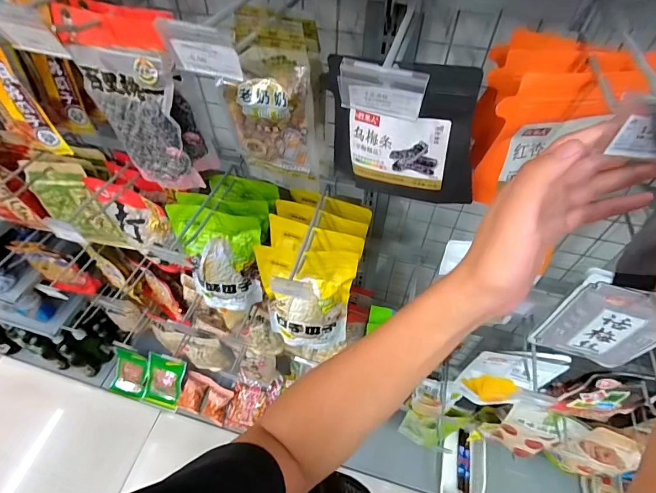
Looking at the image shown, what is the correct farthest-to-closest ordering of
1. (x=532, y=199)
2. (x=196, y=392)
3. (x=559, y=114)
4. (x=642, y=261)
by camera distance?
(x=196, y=392), (x=559, y=114), (x=642, y=261), (x=532, y=199)

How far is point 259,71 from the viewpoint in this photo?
0.40m

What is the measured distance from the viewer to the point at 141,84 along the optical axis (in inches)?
17.01

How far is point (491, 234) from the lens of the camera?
0.825ft

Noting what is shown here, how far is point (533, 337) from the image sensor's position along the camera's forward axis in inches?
24.73

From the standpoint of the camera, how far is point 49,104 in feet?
1.99

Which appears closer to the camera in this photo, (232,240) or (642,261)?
(642,261)

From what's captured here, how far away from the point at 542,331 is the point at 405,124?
43.0 centimetres

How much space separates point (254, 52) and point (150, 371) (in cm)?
137.5

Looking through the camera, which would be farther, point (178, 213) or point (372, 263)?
point (372, 263)

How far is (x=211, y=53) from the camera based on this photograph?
283 mm

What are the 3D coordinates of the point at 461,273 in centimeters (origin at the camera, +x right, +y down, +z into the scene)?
(9.8, 2.0, 27.6)

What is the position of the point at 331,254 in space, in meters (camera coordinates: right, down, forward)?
(0.005, 0.013, 0.629)

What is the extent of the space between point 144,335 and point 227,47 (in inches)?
60.09

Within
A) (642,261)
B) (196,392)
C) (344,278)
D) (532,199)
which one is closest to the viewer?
(532,199)

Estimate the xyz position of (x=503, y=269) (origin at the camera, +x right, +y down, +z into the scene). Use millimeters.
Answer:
(116, 15, 248)

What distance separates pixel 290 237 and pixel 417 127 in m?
0.39

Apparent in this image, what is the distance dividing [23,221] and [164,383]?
31.25 inches

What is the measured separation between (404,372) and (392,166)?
0.704 feet

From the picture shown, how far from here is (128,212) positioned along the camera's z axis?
767 mm

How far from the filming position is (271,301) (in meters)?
0.72

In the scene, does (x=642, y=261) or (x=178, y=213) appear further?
(x=178, y=213)

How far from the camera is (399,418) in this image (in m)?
1.28
